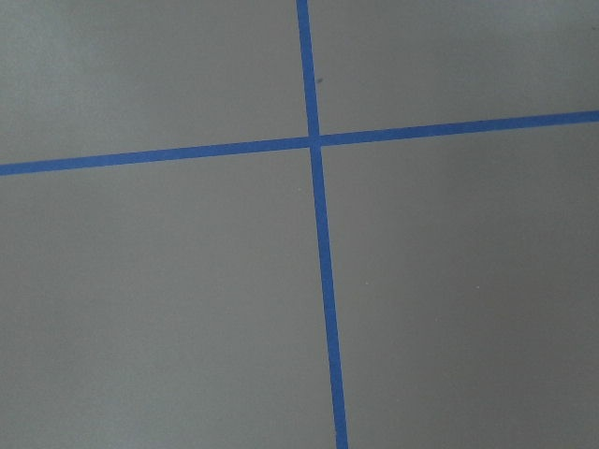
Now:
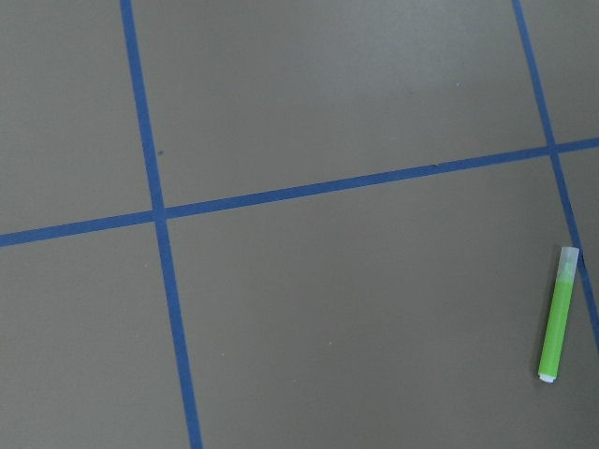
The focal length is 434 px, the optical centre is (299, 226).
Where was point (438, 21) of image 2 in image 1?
out of view
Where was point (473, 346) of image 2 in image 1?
[580, 311]
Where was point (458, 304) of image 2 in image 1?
[568, 265]
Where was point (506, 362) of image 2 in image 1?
out of view
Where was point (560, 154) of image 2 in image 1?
out of view
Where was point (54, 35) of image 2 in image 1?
out of view
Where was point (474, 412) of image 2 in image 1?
[575, 379]
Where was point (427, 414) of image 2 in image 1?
[523, 375]
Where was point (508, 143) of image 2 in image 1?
out of view
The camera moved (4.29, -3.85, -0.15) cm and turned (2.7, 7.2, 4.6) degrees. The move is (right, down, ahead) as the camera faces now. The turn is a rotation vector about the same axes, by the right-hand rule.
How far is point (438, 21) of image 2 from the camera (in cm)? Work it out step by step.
Match in image 1: out of view, so can't triangulate
Depth ~ 45.5 cm
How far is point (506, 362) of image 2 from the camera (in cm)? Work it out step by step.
Match in image 1: out of view, so can't triangulate
Depth ~ 42.6 cm
